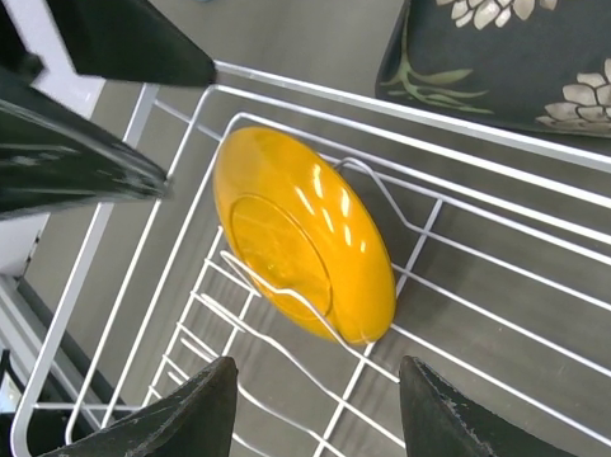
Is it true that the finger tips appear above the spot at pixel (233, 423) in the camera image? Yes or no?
Yes.
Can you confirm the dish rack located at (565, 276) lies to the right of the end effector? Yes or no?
Yes.
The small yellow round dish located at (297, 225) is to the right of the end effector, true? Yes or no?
No.
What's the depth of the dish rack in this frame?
27.8 cm.
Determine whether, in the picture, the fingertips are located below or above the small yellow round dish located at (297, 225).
Below.
